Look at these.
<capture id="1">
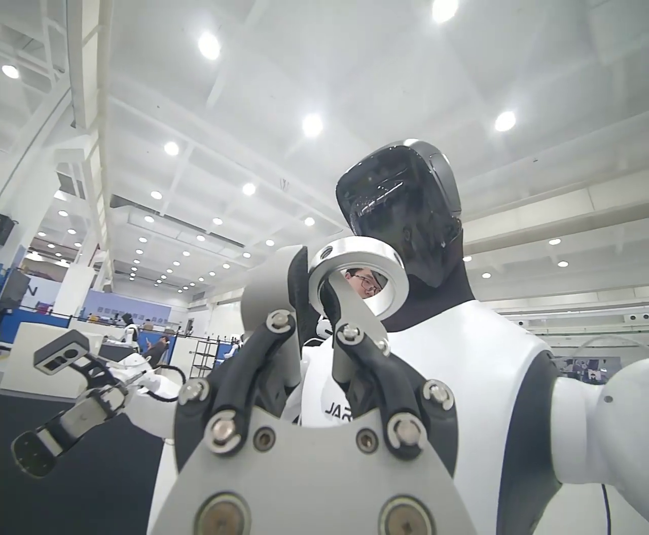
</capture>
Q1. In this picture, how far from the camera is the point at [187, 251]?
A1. The estimated depth of the point at [187, 251] from the camera is 7.61 m.

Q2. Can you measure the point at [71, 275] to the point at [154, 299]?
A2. In the real scene, the point at [71, 275] and the point at [154, 299] are separated by 2.11 m, point to point.

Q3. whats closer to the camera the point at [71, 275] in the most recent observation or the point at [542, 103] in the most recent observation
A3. Looking at the point at [71, 275] in the most recent observation and the point at [542, 103] in the most recent observation, what sits nearer the lens is the point at [542, 103] in the most recent observation.

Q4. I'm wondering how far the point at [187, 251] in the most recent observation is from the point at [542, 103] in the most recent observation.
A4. The vector from the point at [542, 103] in the most recent observation to the point at [187, 251] in the most recent observation has a length of 9.01 m.

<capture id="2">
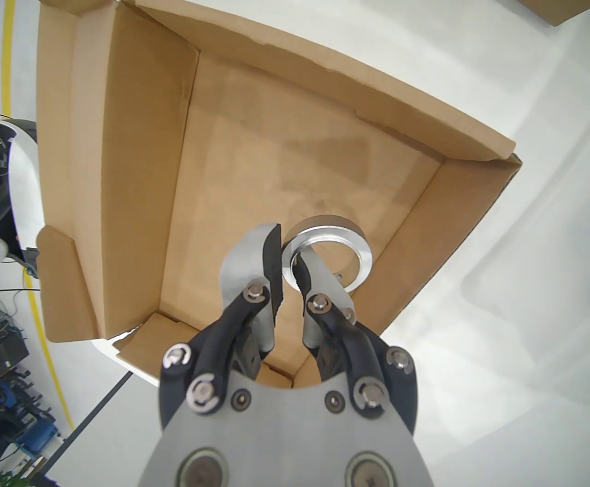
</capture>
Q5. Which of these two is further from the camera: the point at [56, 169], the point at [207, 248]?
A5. Between the point at [56, 169] and the point at [207, 248], the one lying at greater depth is the point at [56, 169].

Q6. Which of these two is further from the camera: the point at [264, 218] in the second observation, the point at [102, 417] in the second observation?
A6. Of the point at [264, 218] in the second observation and the point at [102, 417] in the second observation, the camera is farther from the point at [102, 417] in the second observation.

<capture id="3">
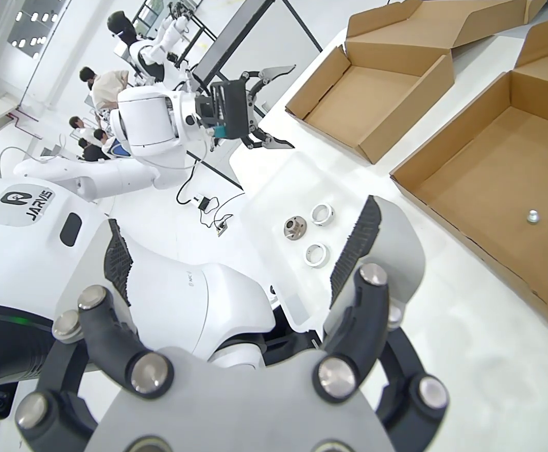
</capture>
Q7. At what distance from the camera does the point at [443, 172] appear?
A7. The camera depth at the point at [443, 172] is 0.41 m.

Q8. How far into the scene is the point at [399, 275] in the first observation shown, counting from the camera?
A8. Seen from the camera, the point at [399, 275] in the first observation shown lies at a depth of 0.13 m.

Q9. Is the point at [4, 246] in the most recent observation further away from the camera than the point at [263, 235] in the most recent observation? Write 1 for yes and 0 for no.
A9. 0

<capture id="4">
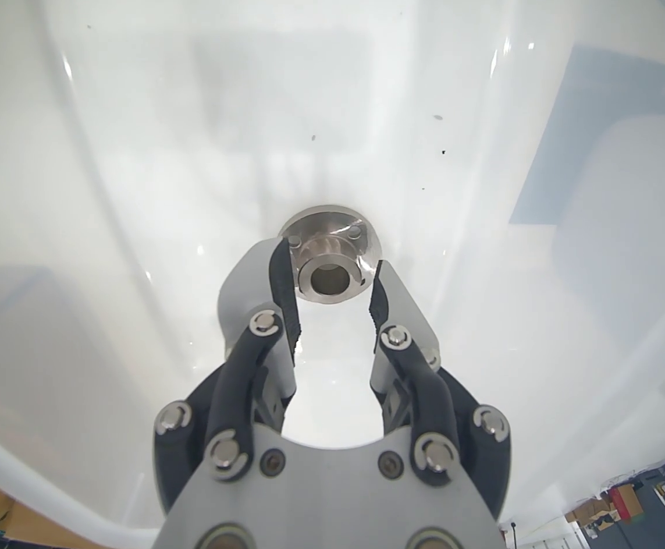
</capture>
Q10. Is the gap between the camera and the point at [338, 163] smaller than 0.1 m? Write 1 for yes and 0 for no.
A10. 0

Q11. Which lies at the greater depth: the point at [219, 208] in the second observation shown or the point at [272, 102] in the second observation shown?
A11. Of the point at [219, 208] in the second observation shown and the point at [272, 102] in the second observation shown, the one farther from the camera is the point at [219, 208] in the second observation shown.

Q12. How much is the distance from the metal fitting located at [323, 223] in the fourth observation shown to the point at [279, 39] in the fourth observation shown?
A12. distance from the metal fitting located at [323, 223] in the fourth observation shown to the point at [279, 39] in the fourth observation shown is roughly 0.07 m

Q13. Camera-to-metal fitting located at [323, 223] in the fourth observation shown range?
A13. Seen from the camera, the metal fitting located at [323, 223] in the fourth observation shown lies at a depth of 0.13 m.

